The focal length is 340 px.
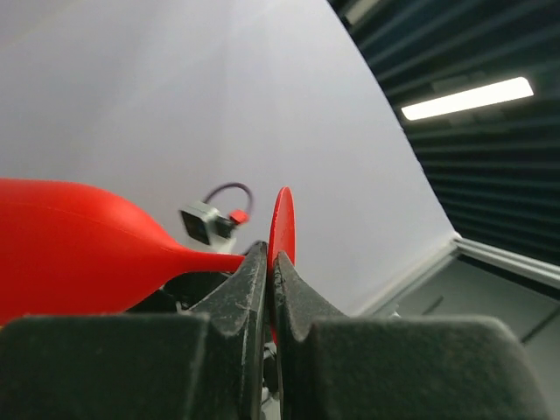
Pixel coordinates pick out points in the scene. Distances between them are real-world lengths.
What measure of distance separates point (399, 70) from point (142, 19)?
2.08 meters

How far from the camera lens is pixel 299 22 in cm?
79.3

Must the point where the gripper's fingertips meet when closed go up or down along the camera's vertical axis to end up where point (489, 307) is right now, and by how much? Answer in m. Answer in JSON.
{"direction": "down", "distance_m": 0.740}

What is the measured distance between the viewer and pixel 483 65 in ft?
6.18

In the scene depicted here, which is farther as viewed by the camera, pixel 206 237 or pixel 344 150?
pixel 344 150

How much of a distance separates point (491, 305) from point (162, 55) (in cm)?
299.1

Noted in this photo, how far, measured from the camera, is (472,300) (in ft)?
9.34

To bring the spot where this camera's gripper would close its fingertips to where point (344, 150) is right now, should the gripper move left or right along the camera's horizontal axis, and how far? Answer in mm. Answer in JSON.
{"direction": "right", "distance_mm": 176}

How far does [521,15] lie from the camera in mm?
1562

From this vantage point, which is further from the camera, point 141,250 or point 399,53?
point 399,53

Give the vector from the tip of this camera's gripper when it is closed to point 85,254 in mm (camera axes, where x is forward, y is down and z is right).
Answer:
(2, 0, -82)

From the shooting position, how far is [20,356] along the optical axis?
0.03 meters

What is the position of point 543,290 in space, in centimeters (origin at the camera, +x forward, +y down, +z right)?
(256.8, 58.9, 204.8)

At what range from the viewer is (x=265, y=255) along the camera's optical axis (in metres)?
0.13

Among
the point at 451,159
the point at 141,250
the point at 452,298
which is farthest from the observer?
the point at 452,298

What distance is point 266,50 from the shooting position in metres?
0.79

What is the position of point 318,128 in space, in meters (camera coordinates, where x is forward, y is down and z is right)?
(0.833, -0.204, 0.110)

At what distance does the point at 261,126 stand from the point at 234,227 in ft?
1.58

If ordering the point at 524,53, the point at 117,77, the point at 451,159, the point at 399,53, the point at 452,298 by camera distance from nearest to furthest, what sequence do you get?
the point at 117,77
the point at 524,53
the point at 399,53
the point at 451,159
the point at 452,298

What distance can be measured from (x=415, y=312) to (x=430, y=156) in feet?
4.52

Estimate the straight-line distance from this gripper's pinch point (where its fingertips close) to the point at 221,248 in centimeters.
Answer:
25.2

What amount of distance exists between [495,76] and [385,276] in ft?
5.31

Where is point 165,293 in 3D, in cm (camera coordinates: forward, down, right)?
(38.7, 9.2, -12.2)

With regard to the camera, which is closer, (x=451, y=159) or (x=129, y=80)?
(x=129, y=80)

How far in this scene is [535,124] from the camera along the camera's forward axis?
6.101ft

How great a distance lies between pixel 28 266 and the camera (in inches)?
5.74

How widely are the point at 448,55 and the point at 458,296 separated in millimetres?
2002
